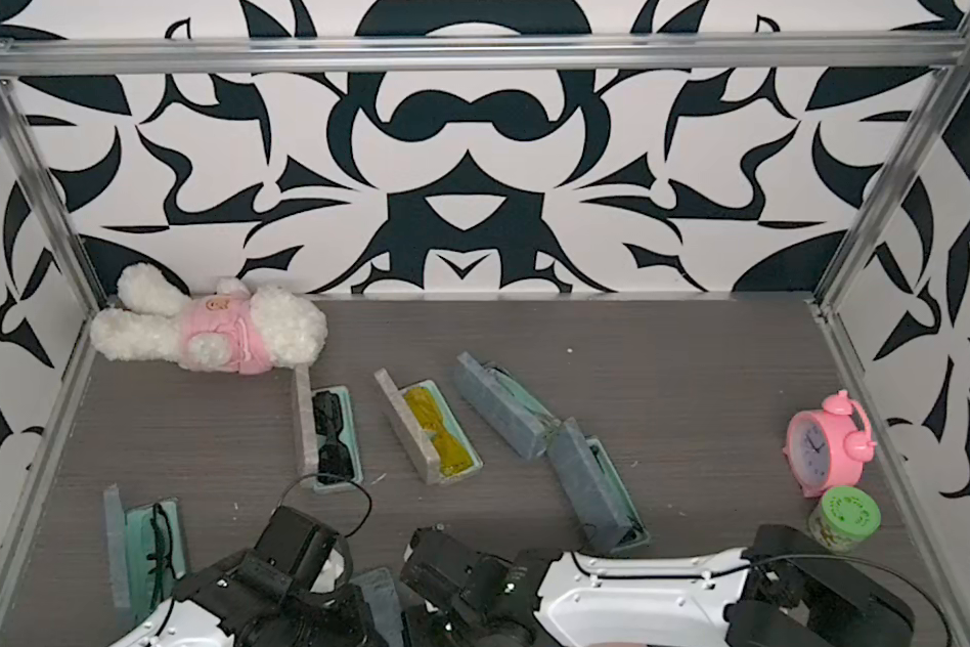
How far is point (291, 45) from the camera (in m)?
0.955
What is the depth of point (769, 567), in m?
0.500
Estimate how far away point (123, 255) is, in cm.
118.7
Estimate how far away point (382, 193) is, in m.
1.131
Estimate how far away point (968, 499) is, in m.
0.967
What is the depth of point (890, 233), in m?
1.123
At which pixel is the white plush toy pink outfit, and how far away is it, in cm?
(250, 332), 106.9 cm
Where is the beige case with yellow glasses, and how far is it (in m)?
(432, 433), 1.050 m
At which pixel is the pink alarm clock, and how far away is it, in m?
(827, 447), 0.944 m
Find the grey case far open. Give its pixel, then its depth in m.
(530, 427), 0.981 m
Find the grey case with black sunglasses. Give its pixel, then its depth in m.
(328, 450), 1.030 m
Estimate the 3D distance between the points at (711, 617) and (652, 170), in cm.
75.9
